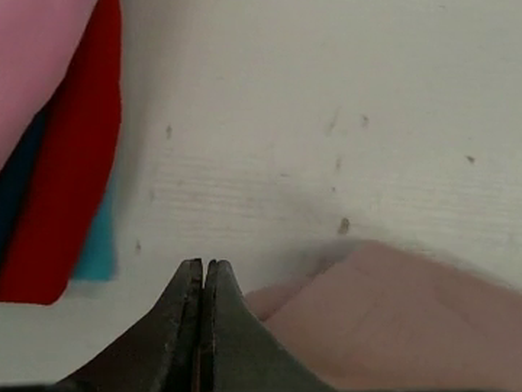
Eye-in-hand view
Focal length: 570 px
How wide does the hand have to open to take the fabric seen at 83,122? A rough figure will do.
34 mm
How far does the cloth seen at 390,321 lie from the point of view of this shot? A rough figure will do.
277 mm
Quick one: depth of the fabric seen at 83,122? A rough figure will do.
261 mm
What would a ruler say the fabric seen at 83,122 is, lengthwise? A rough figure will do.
145 mm
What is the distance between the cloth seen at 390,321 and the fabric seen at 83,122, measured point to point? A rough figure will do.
176 mm
